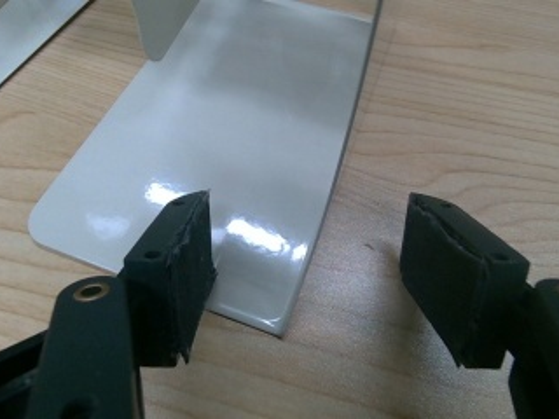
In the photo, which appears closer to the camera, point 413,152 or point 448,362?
point 448,362

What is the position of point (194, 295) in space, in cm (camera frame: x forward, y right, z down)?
(7.7, -1.7, 1.8)

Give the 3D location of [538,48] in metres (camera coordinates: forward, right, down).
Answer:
(0.155, 0.107, -0.066)

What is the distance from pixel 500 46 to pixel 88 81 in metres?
0.167

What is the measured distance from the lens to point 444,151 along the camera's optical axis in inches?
5.09

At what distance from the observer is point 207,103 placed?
0.139m

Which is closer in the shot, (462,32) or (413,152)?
(413,152)

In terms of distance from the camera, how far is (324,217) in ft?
0.382

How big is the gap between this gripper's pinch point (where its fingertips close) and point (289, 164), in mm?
25

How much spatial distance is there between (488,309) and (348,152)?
0.243 feet

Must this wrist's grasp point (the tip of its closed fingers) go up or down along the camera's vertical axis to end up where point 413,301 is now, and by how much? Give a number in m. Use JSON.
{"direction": "down", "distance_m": 0.019}

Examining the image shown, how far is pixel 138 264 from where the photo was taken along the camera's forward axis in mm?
62

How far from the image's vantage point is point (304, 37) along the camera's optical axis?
0.158 m

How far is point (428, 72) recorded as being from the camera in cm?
14.8

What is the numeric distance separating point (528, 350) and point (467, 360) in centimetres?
1.1

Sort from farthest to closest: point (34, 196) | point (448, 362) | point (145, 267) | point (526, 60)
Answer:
point (526, 60)
point (34, 196)
point (448, 362)
point (145, 267)

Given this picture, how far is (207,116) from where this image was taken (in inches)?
5.36

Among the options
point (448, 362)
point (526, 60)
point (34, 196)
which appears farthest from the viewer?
point (526, 60)

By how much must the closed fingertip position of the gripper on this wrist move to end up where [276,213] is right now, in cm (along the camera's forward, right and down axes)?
(0.4, -0.9, -0.5)

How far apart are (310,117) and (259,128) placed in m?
0.019

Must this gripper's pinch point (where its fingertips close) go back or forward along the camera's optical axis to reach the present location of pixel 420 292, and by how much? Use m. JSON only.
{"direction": "back", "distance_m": 0.025}

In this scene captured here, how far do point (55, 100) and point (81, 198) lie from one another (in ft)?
0.163

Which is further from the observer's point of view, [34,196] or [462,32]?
[462,32]

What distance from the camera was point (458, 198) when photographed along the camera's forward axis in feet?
0.394

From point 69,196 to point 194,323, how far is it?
2.84 inches

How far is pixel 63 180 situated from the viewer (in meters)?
0.123

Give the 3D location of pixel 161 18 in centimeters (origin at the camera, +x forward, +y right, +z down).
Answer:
(14.5, -4.5, -7.4)
